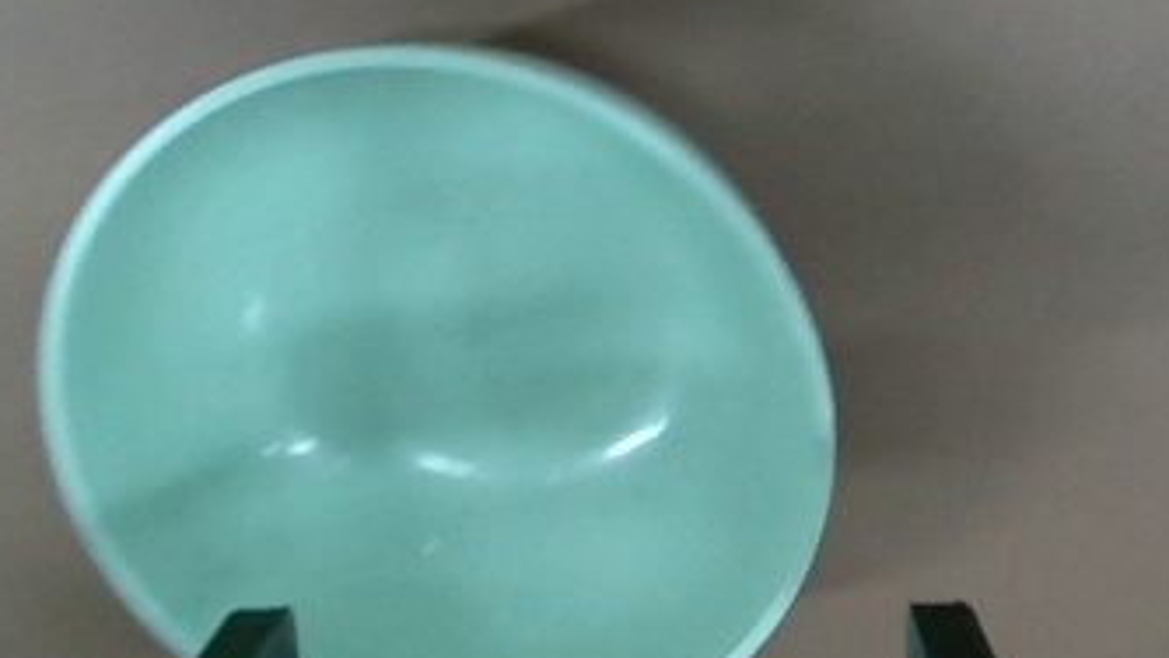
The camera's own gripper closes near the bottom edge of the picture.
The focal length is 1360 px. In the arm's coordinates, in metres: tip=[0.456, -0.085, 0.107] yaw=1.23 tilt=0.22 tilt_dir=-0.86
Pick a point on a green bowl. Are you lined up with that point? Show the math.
Green bowl: pixel (432, 362)
Spot straight below the gripper: (691, 301)
Error right in the picture ≈ -0.054 m
Error up in the picture ≈ -0.017 m
Picture right, in the arm's axes = (cos(yaw), sin(yaw)) = (cos(1.23), sin(1.23)) = (0.334, 0.942)
Picture up, in the arm's axes = (-sin(yaw), cos(yaw)) = (-0.942, 0.334)
Move = error right · picture right + error up · picture up = -0.054 · (0.334, 0.942) + (-0.017) · (-0.942, 0.334) = (-0.002, -0.057) m
Target = tip + move = (0.456, -0.085) + (-0.002, -0.057) = (0.454, -0.142) m
Length of the move = √((-0.002)² + (-0.057)²) = 0.057 m
Lined up (within 0.02 m)? 0.057 ≥ 0.02, so no
